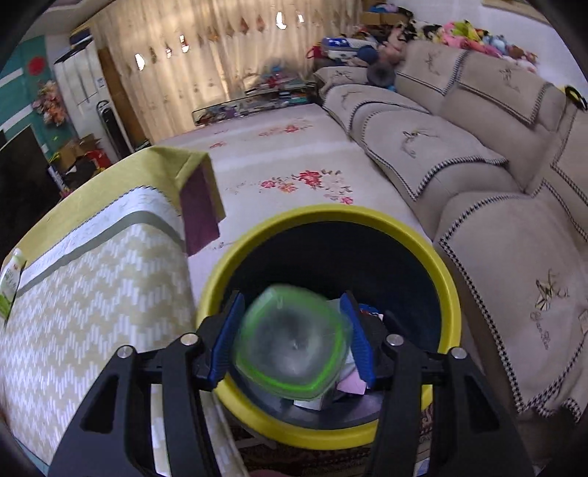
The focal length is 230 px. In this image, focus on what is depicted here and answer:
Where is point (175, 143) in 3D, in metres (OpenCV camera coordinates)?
(-1.180, -0.989, 1.920)

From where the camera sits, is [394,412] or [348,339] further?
[348,339]

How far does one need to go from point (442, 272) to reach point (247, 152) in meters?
1.446

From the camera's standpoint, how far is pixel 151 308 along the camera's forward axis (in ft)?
0.502

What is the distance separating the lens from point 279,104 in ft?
6.508

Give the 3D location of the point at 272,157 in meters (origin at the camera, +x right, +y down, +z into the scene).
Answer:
(-0.118, -0.506, 1.308)

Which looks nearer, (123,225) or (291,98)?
(123,225)

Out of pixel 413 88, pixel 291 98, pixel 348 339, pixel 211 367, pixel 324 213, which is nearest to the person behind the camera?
pixel 211 367

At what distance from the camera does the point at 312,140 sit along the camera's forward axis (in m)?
1.408

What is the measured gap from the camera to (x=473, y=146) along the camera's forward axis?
0.682m

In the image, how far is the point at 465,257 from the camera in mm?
509

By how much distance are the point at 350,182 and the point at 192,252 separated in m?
0.816

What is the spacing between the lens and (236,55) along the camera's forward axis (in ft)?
6.067

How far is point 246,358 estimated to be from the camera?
89mm

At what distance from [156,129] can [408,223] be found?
2.854 m

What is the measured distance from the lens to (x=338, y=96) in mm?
1360

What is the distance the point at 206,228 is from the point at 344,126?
1.239m
